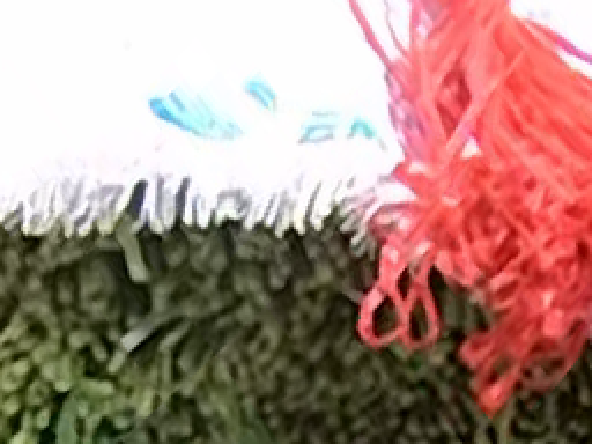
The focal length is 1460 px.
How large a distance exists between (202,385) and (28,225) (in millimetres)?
132

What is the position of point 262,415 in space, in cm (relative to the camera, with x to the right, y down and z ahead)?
(-1.5, 8.8, 66.6)

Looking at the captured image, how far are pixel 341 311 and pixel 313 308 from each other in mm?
13

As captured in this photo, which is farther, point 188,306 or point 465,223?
point 188,306

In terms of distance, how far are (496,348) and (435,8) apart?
1.082ft

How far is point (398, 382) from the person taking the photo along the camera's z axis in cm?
65.7

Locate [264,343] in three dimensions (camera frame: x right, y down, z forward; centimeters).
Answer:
(-1.4, 5.4, 64.8)

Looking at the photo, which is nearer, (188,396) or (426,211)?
(426,211)

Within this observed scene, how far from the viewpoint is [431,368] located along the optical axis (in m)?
0.651

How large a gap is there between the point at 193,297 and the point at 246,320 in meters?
0.026

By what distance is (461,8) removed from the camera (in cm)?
77.8

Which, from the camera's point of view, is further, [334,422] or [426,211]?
[334,422]

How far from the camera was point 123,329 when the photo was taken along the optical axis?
0.658 m

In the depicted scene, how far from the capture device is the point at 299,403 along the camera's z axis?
26.10 inches

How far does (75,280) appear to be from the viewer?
0.640m

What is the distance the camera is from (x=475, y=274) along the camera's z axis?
0.526 metres

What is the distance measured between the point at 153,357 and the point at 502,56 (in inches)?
8.25

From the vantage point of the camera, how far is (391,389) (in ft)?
2.165

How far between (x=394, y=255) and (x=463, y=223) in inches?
1.20

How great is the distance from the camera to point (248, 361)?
65.2 centimetres

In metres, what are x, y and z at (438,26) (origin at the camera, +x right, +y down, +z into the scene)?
(0.077, -0.106, 0.781)
